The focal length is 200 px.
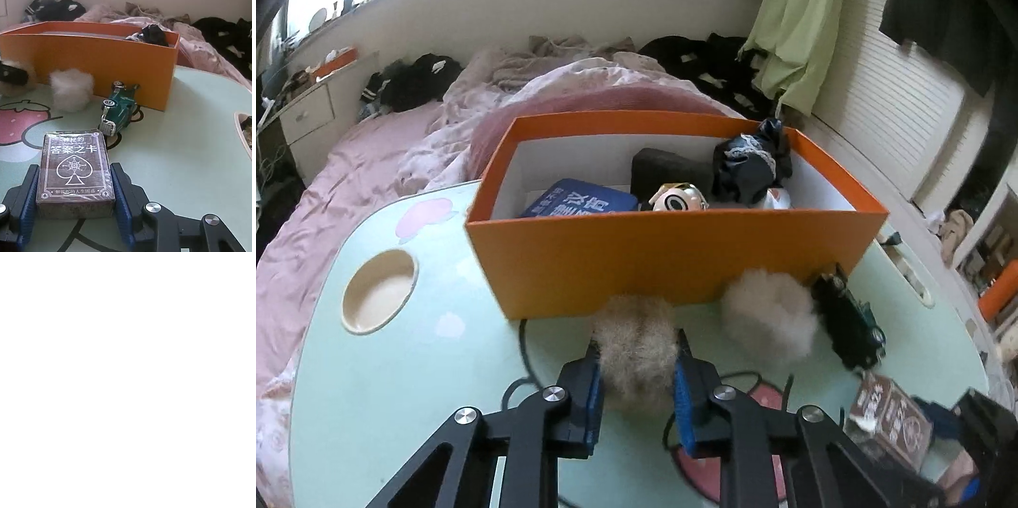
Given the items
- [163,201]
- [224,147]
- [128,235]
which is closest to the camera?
[128,235]

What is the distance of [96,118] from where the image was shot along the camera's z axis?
195 millimetres

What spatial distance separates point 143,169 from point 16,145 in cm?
10.6

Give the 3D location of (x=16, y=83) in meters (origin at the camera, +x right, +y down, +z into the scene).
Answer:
(-0.121, -0.048, 0.199)

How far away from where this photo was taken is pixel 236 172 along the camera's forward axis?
0.527 ft

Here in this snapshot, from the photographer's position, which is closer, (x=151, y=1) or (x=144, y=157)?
(x=144, y=157)

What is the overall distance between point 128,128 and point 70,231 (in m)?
0.109

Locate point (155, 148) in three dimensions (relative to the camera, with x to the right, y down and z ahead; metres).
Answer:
(0.026, 0.019, 0.173)

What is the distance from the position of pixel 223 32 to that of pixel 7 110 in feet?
4.218

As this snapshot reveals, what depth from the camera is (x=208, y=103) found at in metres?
0.257

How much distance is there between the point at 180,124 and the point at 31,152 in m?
0.148

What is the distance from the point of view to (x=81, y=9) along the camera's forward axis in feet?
3.659

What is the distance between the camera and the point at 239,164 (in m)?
0.169

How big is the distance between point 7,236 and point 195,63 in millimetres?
777

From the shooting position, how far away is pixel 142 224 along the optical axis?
7.7cm

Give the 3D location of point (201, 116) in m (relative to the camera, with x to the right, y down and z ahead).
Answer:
(0.090, -0.010, 0.227)

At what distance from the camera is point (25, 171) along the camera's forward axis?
13.1cm

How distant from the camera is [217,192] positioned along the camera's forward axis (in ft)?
0.462

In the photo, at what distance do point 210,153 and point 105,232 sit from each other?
11.9cm

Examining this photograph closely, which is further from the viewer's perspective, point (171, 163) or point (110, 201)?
point (171, 163)

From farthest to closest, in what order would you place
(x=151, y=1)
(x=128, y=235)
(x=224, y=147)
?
(x=151, y=1) → (x=224, y=147) → (x=128, y=235)

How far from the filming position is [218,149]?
0.600 feet
